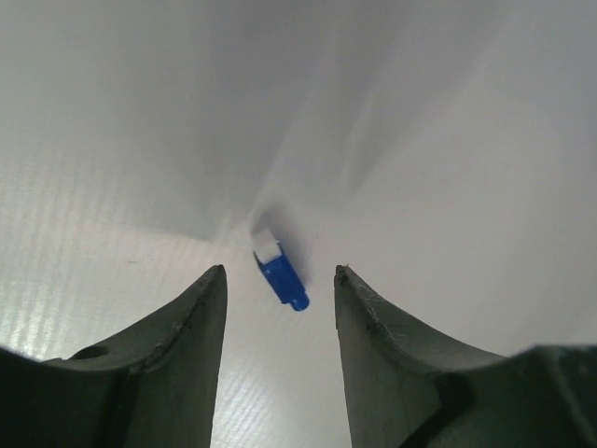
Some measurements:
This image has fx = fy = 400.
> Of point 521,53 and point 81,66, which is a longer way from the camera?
Point 521,53
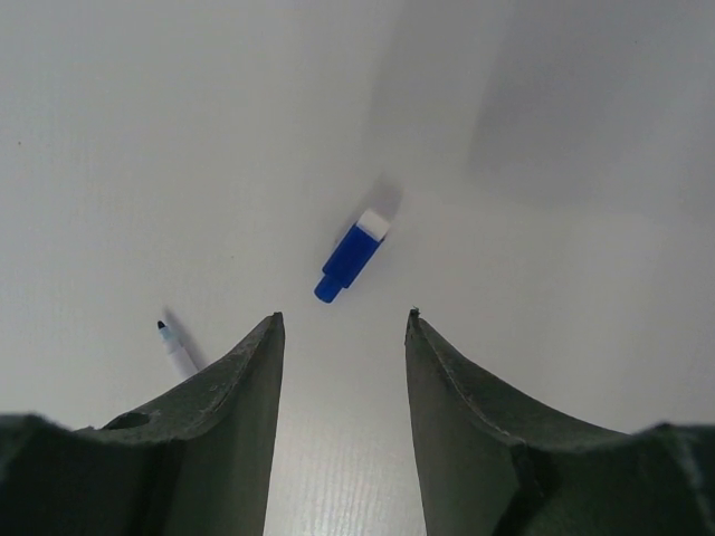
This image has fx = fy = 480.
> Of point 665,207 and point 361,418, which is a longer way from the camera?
Point 361,418
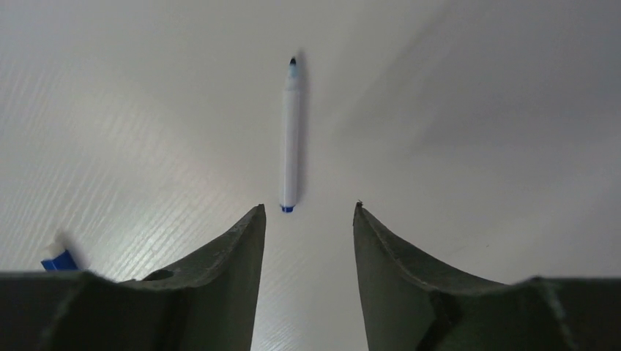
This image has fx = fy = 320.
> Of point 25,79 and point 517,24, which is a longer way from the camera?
Point 25,79
